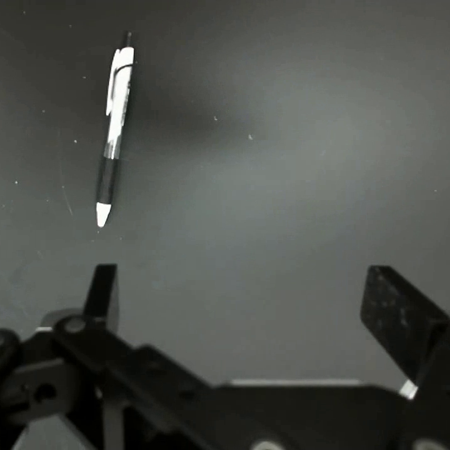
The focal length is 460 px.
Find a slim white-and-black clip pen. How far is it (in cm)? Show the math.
Position in the image: (115, 131)
Opposite edges: (99, 227), (127, 32)
Apparent span = √((127 − 99)² + (227 − 32)²) = 197 px
Physical span ≈ 14.3 cm
Depth = focal length × physical span / apparent span = 460 × 14.3 / 197 = 33.4 cm
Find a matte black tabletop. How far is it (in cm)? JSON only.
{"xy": [287, 206], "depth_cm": 35.7}
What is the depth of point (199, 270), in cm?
37.4
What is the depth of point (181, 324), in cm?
39.1
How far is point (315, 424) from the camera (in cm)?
8.5
